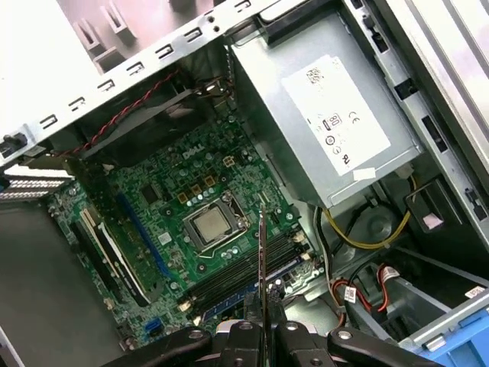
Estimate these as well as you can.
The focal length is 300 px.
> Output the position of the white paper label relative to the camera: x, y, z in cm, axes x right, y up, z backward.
(6.5, 5.7, -21.1)
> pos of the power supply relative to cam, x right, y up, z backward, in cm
(1.8, 7.2, -21.1)
